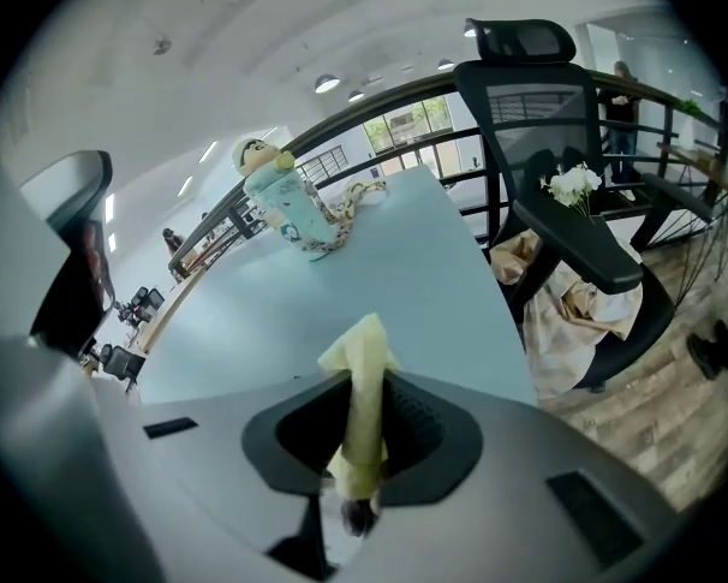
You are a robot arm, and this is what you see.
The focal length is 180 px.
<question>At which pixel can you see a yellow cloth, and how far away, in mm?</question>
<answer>column 362, row 382, 95mm</answer>
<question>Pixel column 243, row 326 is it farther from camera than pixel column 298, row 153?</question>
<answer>no</answer>
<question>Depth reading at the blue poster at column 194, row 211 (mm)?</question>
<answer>There isn't a blue poster in this view.</answer>
